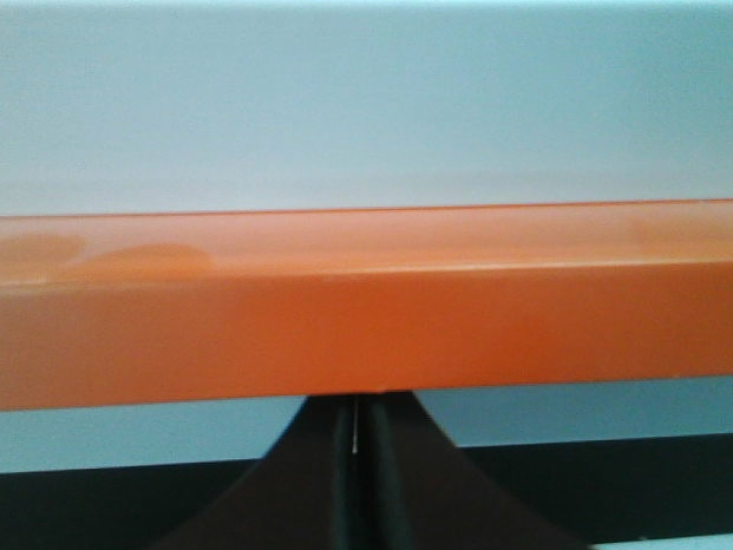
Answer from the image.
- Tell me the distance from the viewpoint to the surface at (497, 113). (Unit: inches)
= 4.2
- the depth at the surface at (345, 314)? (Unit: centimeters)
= 8.8
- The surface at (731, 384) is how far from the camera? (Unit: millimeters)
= 175
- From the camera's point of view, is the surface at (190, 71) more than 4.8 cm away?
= yes
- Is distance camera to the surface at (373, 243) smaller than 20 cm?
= yes
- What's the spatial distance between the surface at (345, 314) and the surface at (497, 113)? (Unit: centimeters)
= 4.9
